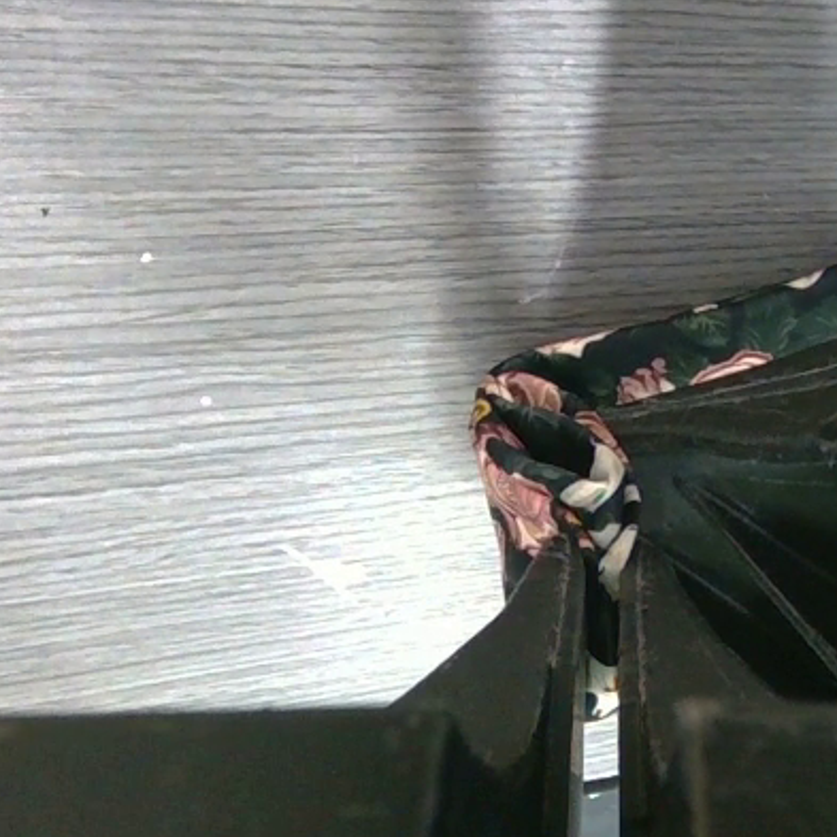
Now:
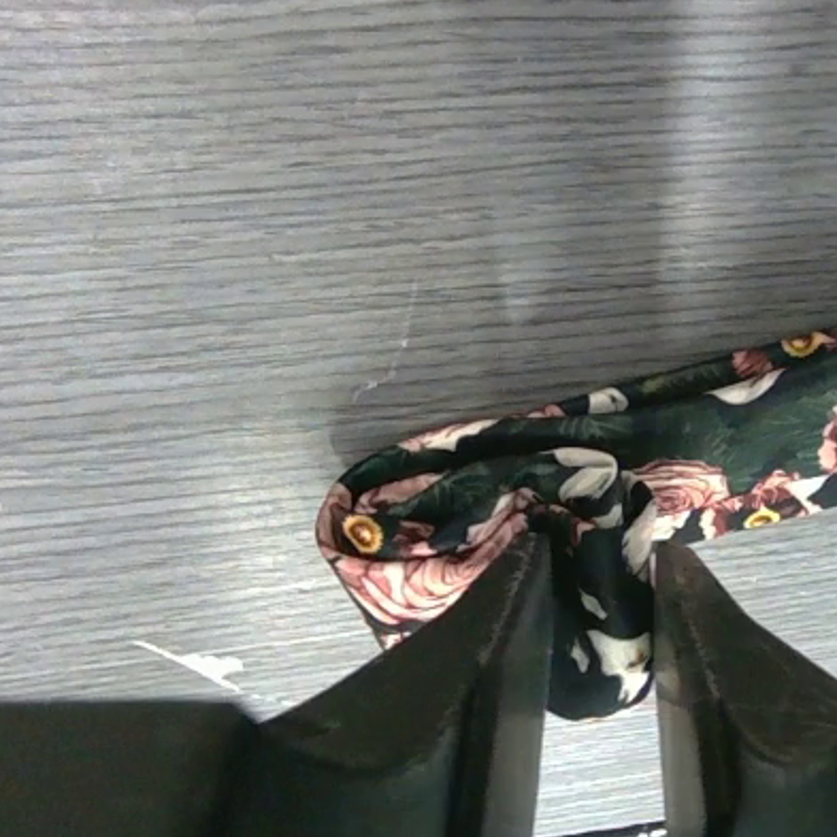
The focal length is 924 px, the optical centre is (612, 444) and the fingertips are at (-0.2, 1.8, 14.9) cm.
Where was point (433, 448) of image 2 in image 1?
[561, 353]
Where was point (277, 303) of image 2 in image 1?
[473, 224]
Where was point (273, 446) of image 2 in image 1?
[441, 352]
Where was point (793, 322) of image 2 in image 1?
[836, 257]
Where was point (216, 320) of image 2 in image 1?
[424, 236]
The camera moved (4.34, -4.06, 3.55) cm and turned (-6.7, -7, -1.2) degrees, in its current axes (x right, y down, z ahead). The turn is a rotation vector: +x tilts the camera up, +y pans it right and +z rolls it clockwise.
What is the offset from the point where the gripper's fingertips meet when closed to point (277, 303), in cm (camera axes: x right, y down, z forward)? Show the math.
Match in image 1: (473, 224)
Lens distortion: small
With the camera's turn undone = (473, 224) rotated by (6.7, 7, 1.2) degrees = (590, 107)
Parallax in x = 590 − 277 = 313 px
Pixels from centre = 590 − 612 = -22 px
Depth = (focal length × move right − pixels from centre × move ahead) / parallax = (924 × 4.34 − (-22) × 3.55) / 313 = (4010.16 − (-78.1)) / 313 = 4088.26 / 313 = 13.1 cm
Right of the camera = (x − centre x) × depth / focal length = (277 − 612) × 13.1 / 924 = -4.7 cm
Down from the camera = (y − centre y) × depth / focal length = (303 − 444) × 13.1 / 924 = -2.0 cm
Offset = (right, down, depth) − fingertips = (-4.7, -2.0, 13.1) − (-0.2, 1.8, 14.9) = (-4.5, -3.8, -1.8) cm
Is that point where the fingertips would close? no
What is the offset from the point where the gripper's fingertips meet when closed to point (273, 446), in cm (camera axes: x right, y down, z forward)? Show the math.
Match in image 1: (441, 352)
Lens distortion: small
With the camera's turn undone = (441, 352) rotated by (6.7, 7, 1.2) degrees = (557, 241)
Parallax in x = 557 − 273 = 284 px
Pixels from centre = 557 − 612 = -55 px
Depth = (focal length × move right − pixels from centre × move ahead) / parallax = (924 × 4.34 − (-55) × 3.55) / 284 = (4010.16 − (-195.25)) / 284 = 4205.41 / 284 = 14.8 cm
Right of the camera = (x − centre x) × depth / focal length = (273 − 612) × 14.8 / 924 = -5.4 cm
Down from the camera = (y − centre y) × depth / focal length = (446 − 444) × 14.8 / 924 = 0.0 cm
Offset = (right, down, depth) − fingertips = (-5.4, 0.0, 14.8) − (-0.2, 1.8, 14.9) = (-5.2, -1.8, -0.1) cm
Is that point where the fingertips would close? no
